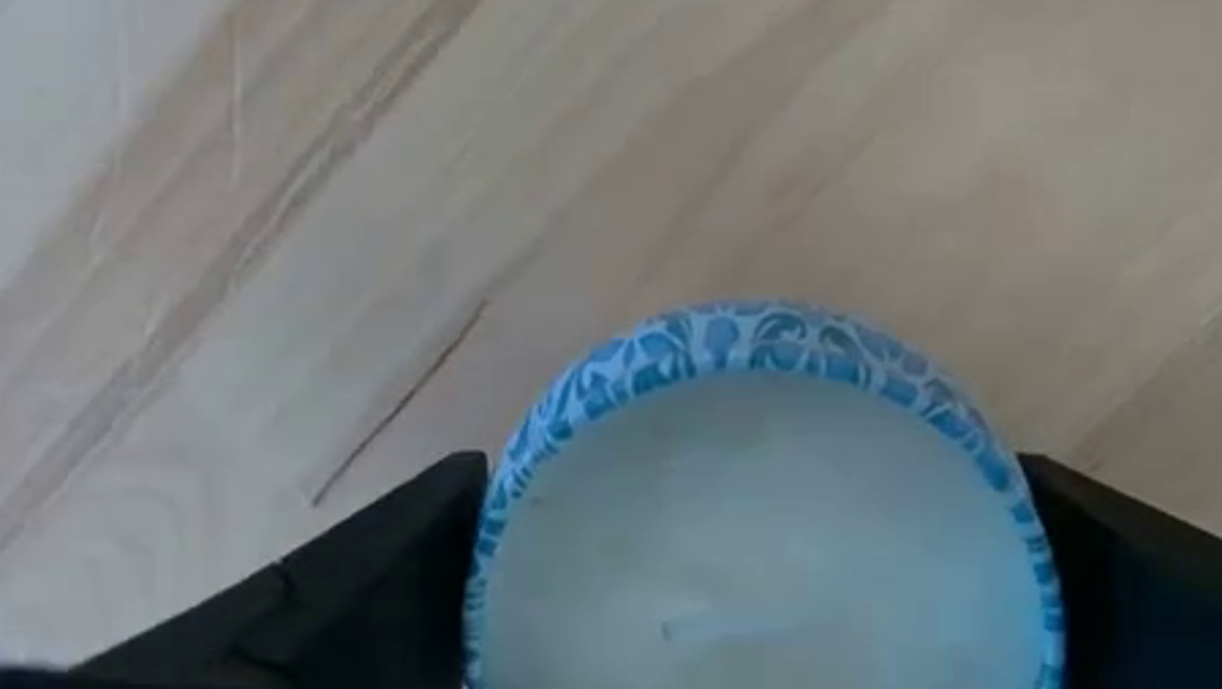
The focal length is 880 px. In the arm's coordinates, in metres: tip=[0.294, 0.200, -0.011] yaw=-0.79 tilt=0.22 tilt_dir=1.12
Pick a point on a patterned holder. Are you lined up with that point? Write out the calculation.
Patterned holder: at (736, 336)
Going straight down, the gripper lands at: (758, 495)
Error right in the image ≈ -0.003 m
Error up in the image ≈ 0.024 m
Image right, in the arm's axes = (cos(yaw), sin(yaw)) = (cos(-0.79), sin(-0.79)) = (0.704, -0.710)
Image up, in the arm's axes = (-sin(yaw), cos(yaw)) = (0.710, 0.704)
Move = error right · image right + error up · image up = -0.003 · (0.704, -0.710) + 0.024 · (0.710, 0.704) = (0.015, 0.019) m
Goal = tip + move = (0.294, 0.200) + (0.015, 0.019) = (0.309, 0.219) m
Length of the move = √(0.015² + 0.019²) = 0.024 m
Lined up (within 0.02 m)? 0.024 ≥ 0.02, so no
